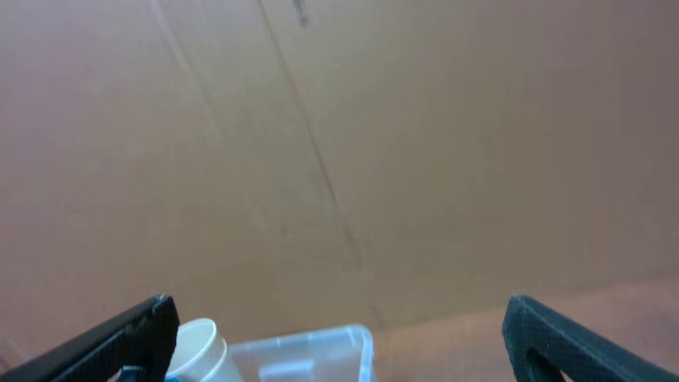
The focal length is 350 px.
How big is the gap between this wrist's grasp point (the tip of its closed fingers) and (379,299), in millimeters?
547

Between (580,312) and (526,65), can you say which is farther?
(580,312)

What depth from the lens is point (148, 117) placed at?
1.784 ft

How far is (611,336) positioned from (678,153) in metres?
0.27

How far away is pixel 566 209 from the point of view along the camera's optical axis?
515mm

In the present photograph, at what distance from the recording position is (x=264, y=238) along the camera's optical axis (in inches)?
23.50

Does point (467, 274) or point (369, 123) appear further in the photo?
point (467, 274)

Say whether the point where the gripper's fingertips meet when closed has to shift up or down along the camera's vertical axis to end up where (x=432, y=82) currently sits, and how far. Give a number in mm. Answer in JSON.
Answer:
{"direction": "up", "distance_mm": 184}

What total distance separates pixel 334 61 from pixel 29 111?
0.52 m

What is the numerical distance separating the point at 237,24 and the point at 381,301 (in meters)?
0.50

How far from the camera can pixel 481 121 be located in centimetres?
48.7

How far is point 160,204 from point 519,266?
2.012 feet

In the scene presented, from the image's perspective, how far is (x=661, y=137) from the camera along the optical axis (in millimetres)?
466

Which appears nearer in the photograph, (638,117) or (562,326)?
(562,326)

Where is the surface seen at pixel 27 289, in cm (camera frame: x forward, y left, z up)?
(70.6, 64.0, -20.6)

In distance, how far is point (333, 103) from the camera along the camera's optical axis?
504 millimetres

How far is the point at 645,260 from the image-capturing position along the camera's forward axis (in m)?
0.53

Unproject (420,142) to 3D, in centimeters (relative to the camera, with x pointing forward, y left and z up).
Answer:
(50.7, -12.4, 6.9)

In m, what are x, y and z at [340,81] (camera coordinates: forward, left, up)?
(0.492, -0.005, 0.155)

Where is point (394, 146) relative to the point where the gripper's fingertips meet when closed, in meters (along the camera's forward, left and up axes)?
(0.420, -0.086, 0.099)

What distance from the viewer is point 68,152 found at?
0.58 m

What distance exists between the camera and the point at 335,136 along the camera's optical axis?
519mm

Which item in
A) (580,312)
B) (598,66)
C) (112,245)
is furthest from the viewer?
(112,245)

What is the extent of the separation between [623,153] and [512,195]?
15.4 cm

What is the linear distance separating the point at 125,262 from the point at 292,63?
1.620ft

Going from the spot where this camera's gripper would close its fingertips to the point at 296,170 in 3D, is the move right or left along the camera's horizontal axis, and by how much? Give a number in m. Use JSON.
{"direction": "left", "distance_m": 0.063}

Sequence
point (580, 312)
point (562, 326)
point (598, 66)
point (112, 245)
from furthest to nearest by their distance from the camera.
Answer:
1. point (112, 245)
2. point (580, 312)
3. point (598, 66)
4. point (562, 326)
